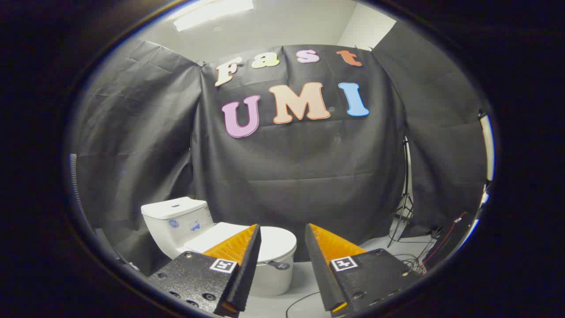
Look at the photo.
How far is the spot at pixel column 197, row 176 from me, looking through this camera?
Close to 81.7 centimetres.
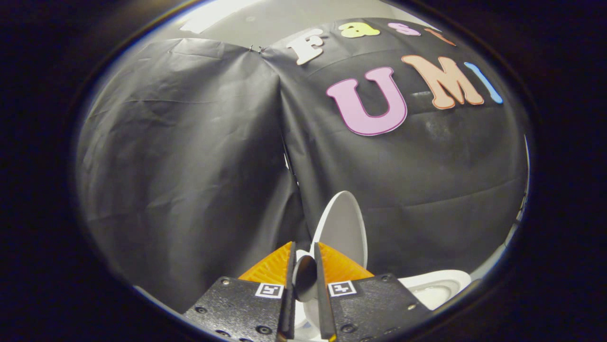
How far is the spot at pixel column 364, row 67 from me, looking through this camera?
Close to 45.0 centimetres.
